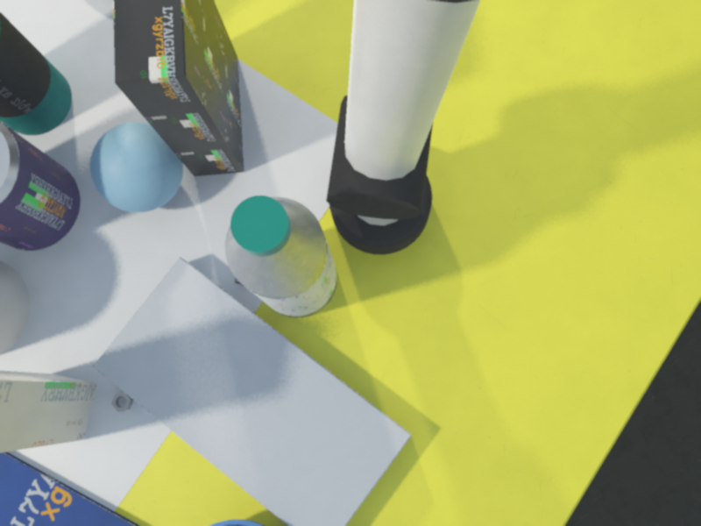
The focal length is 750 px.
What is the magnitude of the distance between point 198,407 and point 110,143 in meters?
0.197

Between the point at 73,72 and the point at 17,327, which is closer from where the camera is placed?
the point at 17,327

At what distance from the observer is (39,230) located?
1.786ft

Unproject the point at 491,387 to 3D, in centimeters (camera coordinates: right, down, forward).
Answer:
(10.4, 9.2, 55.3)

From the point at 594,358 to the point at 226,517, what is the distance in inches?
11.56

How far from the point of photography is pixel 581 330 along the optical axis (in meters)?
0.558

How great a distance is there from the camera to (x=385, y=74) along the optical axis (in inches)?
11.32

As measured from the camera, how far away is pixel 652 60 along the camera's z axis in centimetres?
59.2

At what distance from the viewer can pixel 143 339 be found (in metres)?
0.545

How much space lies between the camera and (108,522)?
538mm

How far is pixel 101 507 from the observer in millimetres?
547

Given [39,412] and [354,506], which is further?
[354,506]

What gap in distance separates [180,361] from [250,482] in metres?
0.099

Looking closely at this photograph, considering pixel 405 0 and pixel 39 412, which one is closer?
pixel 405 0

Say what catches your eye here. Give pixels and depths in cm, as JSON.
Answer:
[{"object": "nut", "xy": [116, 404], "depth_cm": 55.6}, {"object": "box", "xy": [182, 79], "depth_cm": 41.4}, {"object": "bottle", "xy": [281, 255], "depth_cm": 40.7}, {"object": "ball", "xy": [135, 167], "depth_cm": 52.5}]

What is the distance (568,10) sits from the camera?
23.69 inches

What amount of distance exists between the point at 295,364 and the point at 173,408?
93 millimetres

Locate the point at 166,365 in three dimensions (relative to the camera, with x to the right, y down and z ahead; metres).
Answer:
(-0.133, 0.074, 0.541)
